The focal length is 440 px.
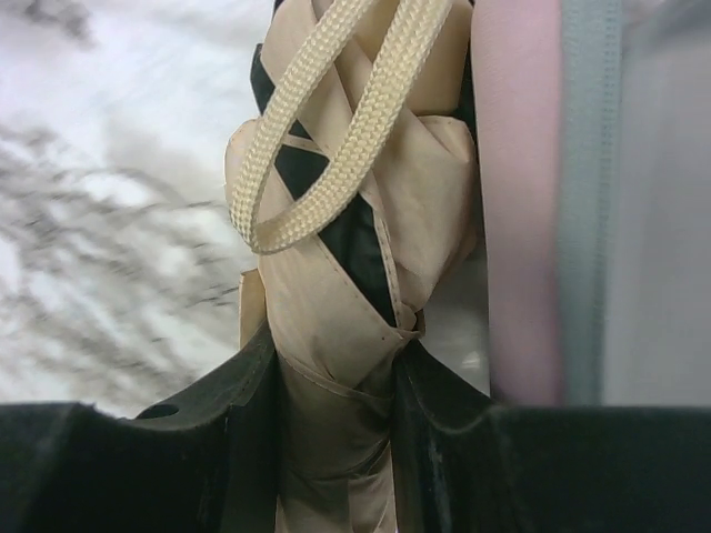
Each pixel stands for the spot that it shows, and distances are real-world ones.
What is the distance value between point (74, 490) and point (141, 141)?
0.541 ft

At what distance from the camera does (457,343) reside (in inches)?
6.78

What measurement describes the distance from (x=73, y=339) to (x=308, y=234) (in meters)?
0.186

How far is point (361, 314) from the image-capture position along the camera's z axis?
3.69 inches

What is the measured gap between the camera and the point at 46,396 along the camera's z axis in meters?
0.230

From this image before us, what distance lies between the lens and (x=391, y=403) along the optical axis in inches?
4.30

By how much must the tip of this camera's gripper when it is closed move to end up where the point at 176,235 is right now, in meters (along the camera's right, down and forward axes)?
(-0.071, -0.034, 0.035)

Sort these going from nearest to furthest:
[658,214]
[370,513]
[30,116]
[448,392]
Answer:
[448,392] < [370,513] < [658,214] < [30,116]

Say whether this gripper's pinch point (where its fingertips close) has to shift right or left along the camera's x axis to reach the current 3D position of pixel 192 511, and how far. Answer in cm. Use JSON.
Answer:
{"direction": "left", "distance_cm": 1.8}

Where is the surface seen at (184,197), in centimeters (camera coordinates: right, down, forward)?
(-7.1, -2.9, 17.8)

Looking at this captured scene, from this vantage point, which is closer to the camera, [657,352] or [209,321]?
[657,352]

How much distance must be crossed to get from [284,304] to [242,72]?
10.2 centimetres

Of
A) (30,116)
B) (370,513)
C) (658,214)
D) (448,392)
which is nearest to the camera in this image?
(448,392)

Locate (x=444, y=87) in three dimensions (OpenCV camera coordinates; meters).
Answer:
(0.020, -0.041, 0.098)

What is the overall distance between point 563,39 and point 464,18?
2.1 cm

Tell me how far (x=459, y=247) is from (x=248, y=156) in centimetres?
5.3

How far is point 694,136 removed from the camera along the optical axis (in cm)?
13.4

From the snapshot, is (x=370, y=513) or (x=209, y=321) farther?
(x=209, y=321)

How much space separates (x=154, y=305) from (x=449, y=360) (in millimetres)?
132

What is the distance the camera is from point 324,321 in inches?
3.79

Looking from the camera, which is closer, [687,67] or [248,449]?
[248,449]

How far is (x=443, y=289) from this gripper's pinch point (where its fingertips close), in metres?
0.044

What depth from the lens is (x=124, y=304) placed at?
20.1 centimetres

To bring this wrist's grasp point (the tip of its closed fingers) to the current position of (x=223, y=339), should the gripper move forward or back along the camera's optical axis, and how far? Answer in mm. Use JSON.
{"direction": "forward", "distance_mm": 46}

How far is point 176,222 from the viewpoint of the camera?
7.19 inches

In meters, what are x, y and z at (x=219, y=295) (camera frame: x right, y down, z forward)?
(-0.060, 0.012, 0.189)

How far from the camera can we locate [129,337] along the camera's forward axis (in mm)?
206
